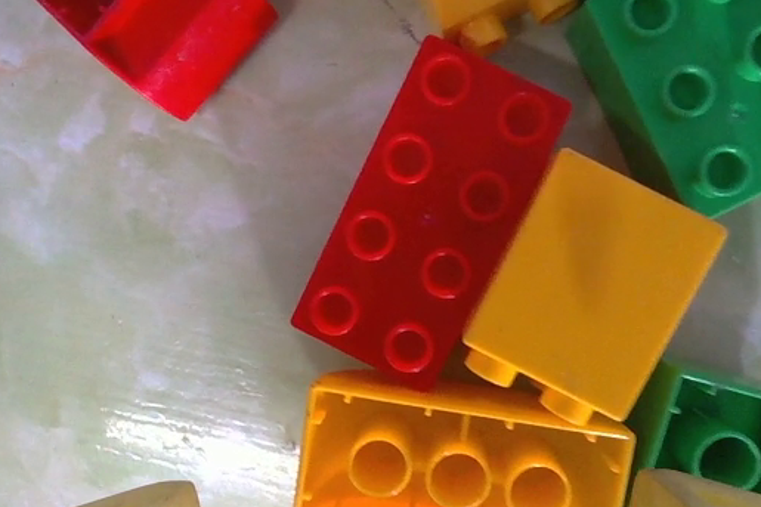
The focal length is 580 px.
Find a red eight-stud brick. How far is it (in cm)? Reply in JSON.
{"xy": [430, 212], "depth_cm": 10.9}
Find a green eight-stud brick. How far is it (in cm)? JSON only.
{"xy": [704, 71], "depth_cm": 10.4}
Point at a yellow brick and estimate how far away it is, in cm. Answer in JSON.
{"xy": [460, 478], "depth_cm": 11.6}
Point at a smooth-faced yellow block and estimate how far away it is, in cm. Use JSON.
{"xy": [593, 286], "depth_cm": 10.0}
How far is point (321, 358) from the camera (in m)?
0.136
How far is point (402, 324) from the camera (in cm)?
11.1
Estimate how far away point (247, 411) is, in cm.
13.8
